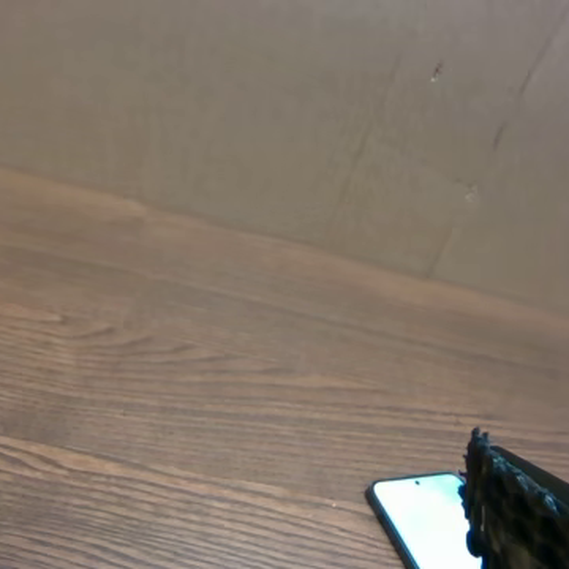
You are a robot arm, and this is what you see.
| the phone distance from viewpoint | 31.8cm. |
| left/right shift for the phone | Right by 11.9cm. |
